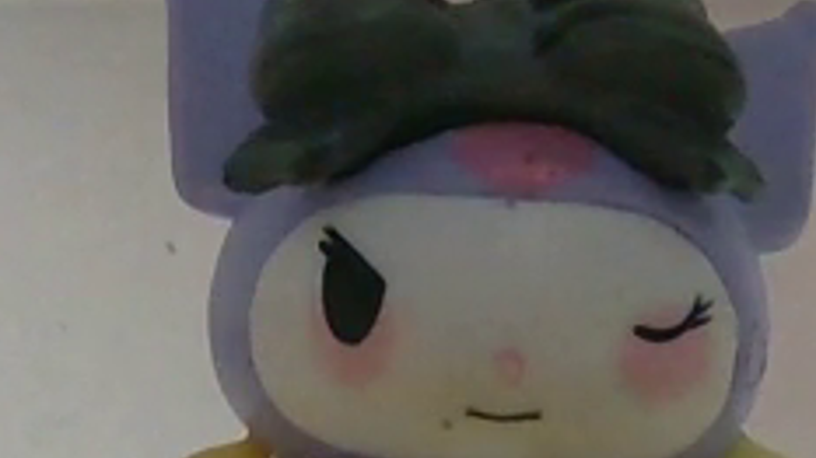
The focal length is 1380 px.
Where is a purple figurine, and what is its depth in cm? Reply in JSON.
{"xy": [509, 211], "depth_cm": 7.9}
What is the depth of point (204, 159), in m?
0.089
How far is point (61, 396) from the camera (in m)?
0.195
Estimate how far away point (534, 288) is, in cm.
7.9
